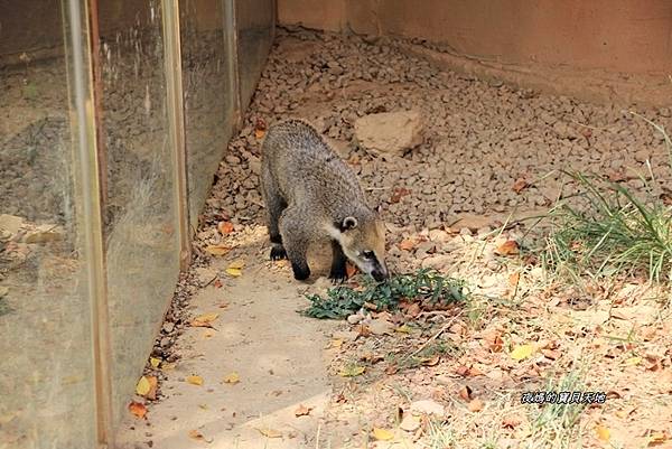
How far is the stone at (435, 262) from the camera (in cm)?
691.0
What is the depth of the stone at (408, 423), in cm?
502.0
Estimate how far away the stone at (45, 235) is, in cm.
404.7
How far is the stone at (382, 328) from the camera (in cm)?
612.5
